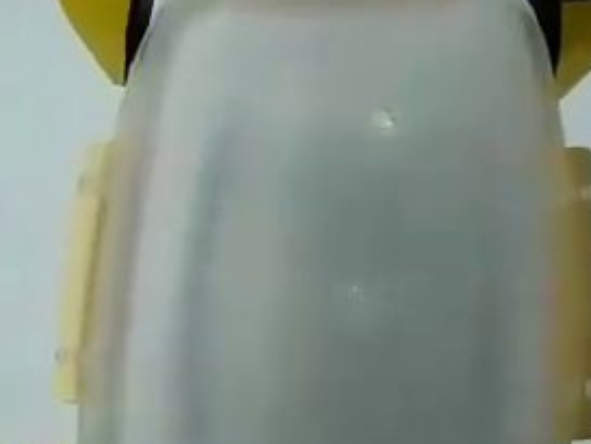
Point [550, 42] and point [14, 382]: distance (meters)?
0.232 m
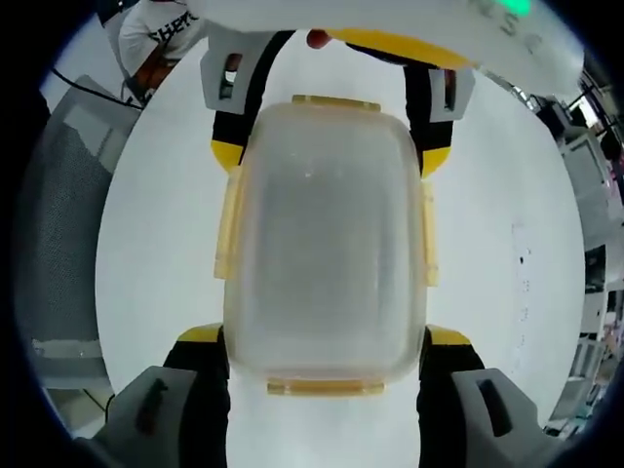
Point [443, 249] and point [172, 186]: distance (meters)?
0.284 m
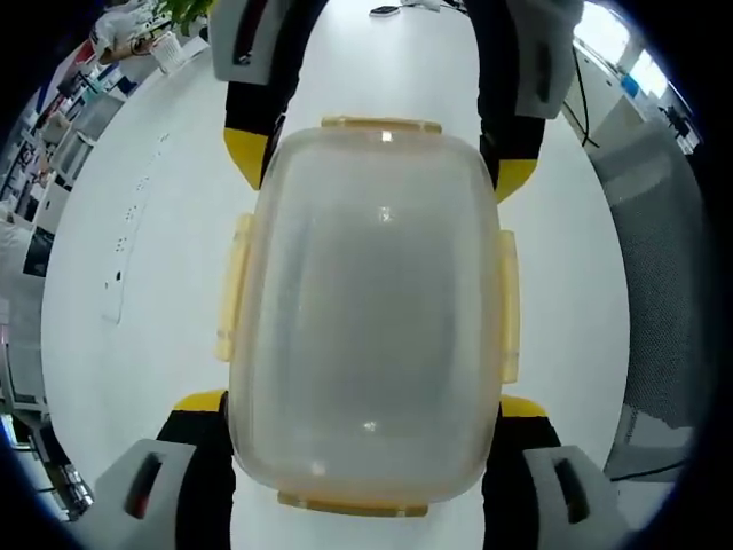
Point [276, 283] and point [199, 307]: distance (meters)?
0.097 m
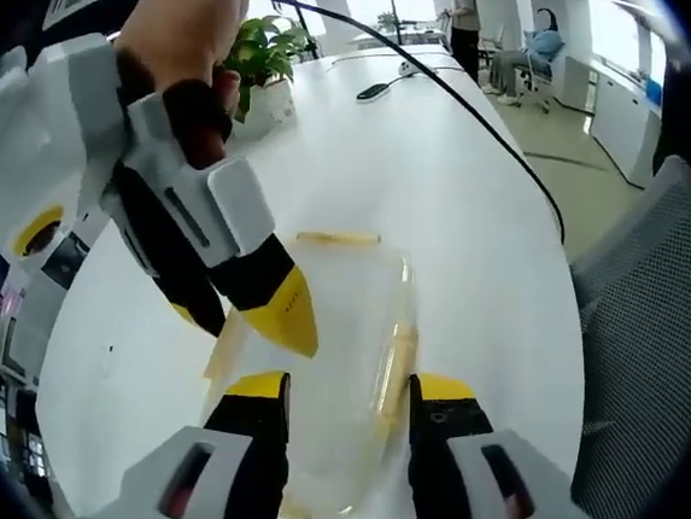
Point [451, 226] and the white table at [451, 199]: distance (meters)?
0.042 m
